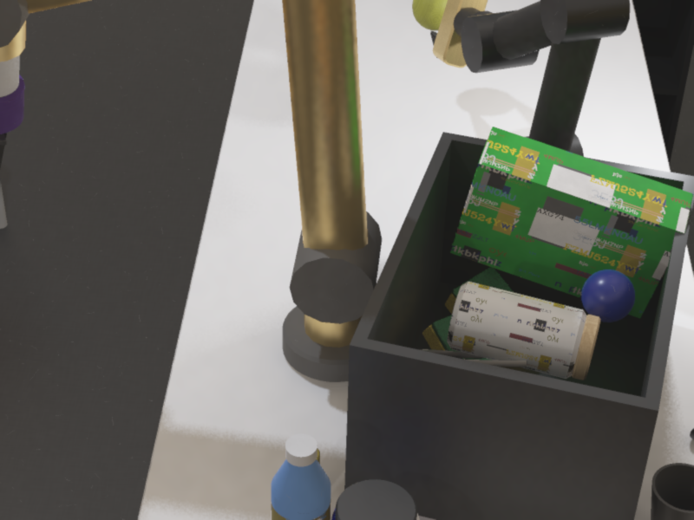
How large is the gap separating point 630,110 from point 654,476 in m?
0.838

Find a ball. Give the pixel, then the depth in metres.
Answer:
[608,295], 1.481 metres

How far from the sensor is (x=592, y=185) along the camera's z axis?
155.0cm

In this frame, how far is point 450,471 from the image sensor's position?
1.436 metres

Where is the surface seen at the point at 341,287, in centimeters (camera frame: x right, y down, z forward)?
(-0.6, 3.0, 156.7)

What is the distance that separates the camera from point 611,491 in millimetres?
1389

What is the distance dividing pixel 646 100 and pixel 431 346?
2.492 ft

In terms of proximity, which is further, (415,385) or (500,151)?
(500,151)

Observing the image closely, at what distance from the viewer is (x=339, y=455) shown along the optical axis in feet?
5.104

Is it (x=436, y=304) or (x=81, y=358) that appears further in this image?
(x=81, y=358)

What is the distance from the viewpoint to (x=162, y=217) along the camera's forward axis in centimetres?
304.5

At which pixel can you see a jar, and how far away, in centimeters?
(523,330), 146.4 centimeters

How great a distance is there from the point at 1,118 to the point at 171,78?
203.2 centimetres

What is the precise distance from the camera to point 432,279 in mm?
1728

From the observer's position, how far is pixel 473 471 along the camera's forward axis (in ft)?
4.680

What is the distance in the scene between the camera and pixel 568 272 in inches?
64.08

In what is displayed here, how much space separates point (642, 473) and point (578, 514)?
0.093m

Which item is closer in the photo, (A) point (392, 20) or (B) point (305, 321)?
(B) point (305, 321)

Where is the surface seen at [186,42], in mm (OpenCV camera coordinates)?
(-417, -563, 3641)
